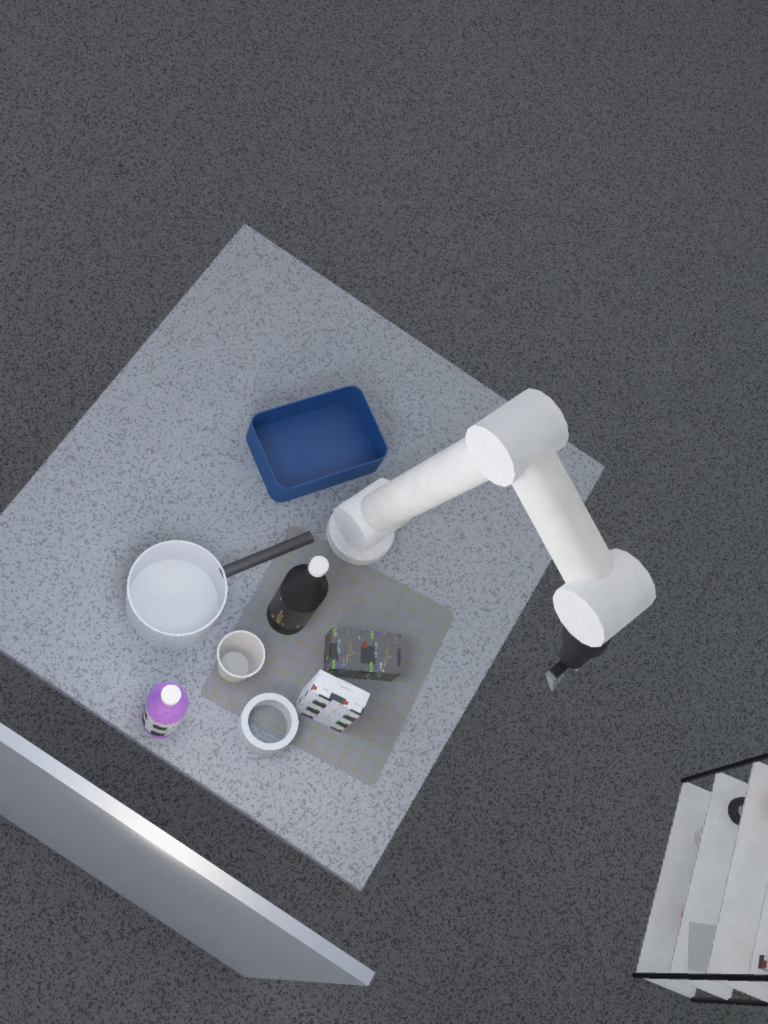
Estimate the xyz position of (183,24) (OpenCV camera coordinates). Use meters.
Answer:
(-0.605, -1.471, 3.649)

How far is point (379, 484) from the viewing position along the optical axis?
217.3 centimetres

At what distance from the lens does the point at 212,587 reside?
2.17 meters

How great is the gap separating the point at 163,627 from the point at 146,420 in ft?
1.31

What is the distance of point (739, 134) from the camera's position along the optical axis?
4051 mm

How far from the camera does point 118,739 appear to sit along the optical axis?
113.72 inches

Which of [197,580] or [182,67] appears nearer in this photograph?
[197,580]

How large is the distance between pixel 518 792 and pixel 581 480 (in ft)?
3.32

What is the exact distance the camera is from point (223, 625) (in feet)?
7.09

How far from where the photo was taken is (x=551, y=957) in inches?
116.62

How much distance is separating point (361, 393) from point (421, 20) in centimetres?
207.9

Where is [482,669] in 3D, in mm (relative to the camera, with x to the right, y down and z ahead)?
(183, 293, 2252)

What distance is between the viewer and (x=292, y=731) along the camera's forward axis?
207.6 centimetres

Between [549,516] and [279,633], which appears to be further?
[279,633]

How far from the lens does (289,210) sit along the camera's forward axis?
351.5 cm

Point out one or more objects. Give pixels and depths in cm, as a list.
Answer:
- bottle (298, 596): 199.7 cm
- box (362, 654): 213.9 cm

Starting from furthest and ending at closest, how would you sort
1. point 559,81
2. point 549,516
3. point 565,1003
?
point 559,81 > point 565,1003 > point 549,516

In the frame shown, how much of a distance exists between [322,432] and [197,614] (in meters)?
0.44
